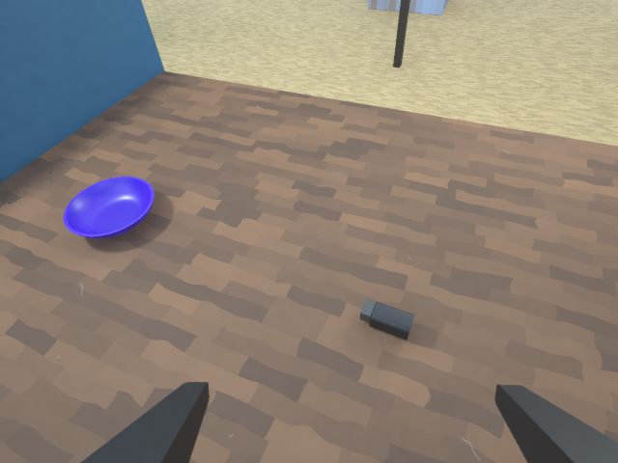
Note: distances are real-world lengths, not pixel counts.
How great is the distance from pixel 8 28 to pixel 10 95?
2.99 inches

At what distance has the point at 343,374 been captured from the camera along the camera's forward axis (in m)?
0.29

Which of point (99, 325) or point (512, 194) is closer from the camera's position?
point (99, 325)

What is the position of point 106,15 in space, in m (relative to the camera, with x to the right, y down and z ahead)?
(-0.301, -0.321, 0.558)

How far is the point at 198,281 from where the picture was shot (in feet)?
1.18

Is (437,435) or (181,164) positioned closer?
(437,435)

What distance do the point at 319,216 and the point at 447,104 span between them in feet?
5.73

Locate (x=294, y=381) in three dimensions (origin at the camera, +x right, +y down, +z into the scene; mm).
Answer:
(-11, 116, 290)

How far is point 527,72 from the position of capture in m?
2.08

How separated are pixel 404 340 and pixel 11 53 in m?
0.56

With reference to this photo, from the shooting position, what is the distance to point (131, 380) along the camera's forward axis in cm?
29.7

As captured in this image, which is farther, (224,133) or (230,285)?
(224,133)

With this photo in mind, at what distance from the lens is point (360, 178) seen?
0.45m

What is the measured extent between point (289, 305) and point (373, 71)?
6.957 feet

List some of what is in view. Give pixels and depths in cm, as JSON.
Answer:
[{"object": "bowl", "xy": [109, 207], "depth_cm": 42.9}, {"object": "plug", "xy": [387, 318], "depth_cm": 30.1}]

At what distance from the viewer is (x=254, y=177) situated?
0.46m

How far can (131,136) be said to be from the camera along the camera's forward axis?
1.757 feet

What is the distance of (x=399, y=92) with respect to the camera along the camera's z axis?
2.00m
